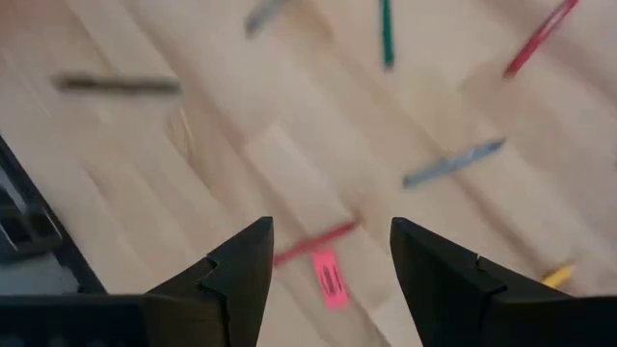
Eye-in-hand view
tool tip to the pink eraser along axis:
13.8 cm
